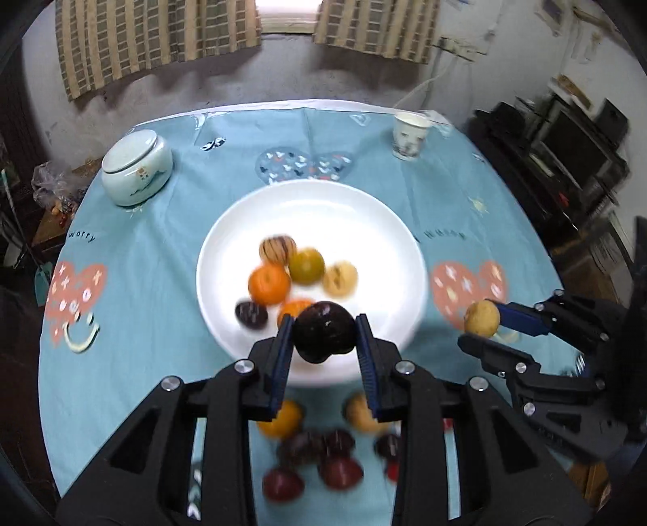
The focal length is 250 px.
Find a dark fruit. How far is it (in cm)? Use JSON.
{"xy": [324, 330], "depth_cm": 11.0}
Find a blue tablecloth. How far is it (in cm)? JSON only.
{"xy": [142, 324], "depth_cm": 22.7}
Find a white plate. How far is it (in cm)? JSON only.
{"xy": [227, 251], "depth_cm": 28.2}
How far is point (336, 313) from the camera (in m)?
0.115
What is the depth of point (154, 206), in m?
0.315
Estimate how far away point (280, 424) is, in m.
0.179
